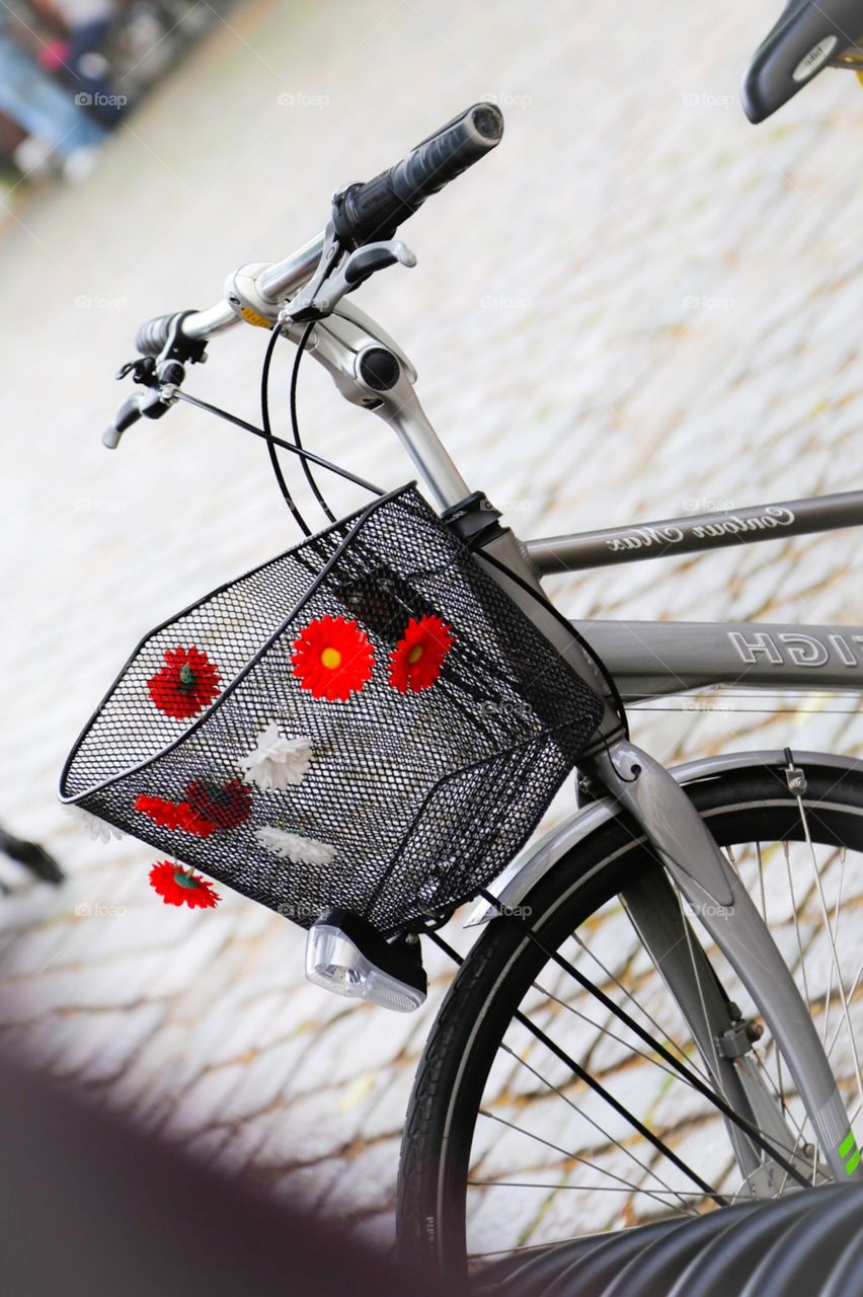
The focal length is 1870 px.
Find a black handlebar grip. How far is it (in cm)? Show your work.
Location: (416, 176)
Endpoints: (338, 235), (501, 113)
Apparent size = √((501 - 338)² + (235 - 113)²) = 204 px
Real size ≈ 12.7 cm
Depth = focal length · real size / apparent size = 1870 · 12.7 / 204 = 116.4 cm
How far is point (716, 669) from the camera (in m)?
1.448
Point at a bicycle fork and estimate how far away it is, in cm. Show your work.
Location: (738, 949)
Endpoints: (618, 744), (836, 1179)
Apparent size = √((836 - 618)² + (1179 - 744)²) = 487 px
Real size ≈ 36.1 cm
Depth = focal length · real size / apparent size = 1870 · 36.1 / 487 = 138.6 cm
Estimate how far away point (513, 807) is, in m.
1.290
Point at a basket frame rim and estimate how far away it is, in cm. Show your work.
Location: (247, 667)
Endpoints: (61, 791), (415, 480)
Apparent size = √((415 - 61)² + (791 - 480)²) = 471 px
Real size ≈ 29.4 cm
Depth = focal length · real size / apparent size = 1870 · 29.4 / 471 = 116.7 cm
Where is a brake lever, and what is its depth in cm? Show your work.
Location: (342, 277)
Endpoints: (279, 316), (400, 240)
Apparent size = √((400 - 279)² + (316 - 240)²) = 143 px
Real size ≈ 9.2 cm
Depth = focal length · real size / apparent size = 1870 · 9.2 / 143 = 120.3 cm
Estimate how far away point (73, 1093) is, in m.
0.612
